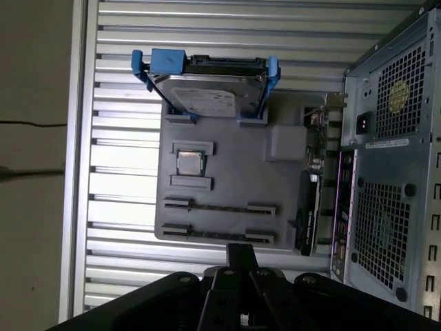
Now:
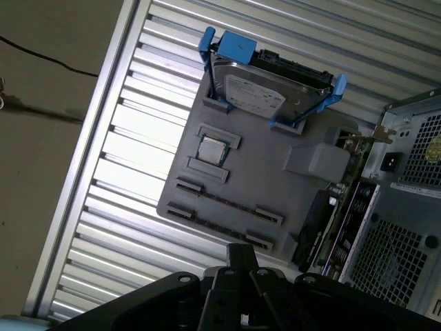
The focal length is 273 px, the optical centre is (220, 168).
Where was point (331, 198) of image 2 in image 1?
[312, 176]
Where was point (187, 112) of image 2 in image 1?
[158, 134]
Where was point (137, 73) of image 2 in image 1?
[102, 111]
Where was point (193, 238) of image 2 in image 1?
[197, 251]
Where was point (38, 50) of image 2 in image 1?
[23, 116]
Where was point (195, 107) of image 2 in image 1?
[163, 126]
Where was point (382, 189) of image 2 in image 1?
[360, 152]
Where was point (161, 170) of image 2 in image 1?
[149, 195]
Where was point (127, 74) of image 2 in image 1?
[93, 115]
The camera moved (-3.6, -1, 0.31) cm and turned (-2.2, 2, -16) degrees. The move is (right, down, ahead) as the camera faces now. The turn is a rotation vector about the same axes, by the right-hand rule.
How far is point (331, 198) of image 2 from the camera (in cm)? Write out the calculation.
In image 1: (312, 176)
Lens distortion: small
Without the rotation = (312, 176) rotated by (2.2, -2, 16) degrees = (297, 189)
Shift in x = 297 − 331 = -34 px
Pixels from centre = 297 − 220 = 77 px
Depth = (focal length × move right − pixels from centre × move ahead) / shift = (273 × (-3.6) − 77 × 0.31) / (-34) = (-982.8 − 23.87) / (-34) = -1006.67 / (-34) = 29.6 cm
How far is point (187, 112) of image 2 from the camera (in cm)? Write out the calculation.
In image 1: (158, 134)
Lens distortion: small
Without the rotation = (158, 134) rotated by (2.2, -2, 16) degrees = (161, 106)
Shift in x = 161 − 187 = -26 px
Pixels from centre = 161 − 220 = -59 px
Depth = (focal length × move right − pixels from centre × move ahead) / shift = (273 × (-3.6) − (-59) × 0.31) / (-26) = (-982.8 − (-18.29)) / (-26) = -964.51 / (-26) = 37.1 cm
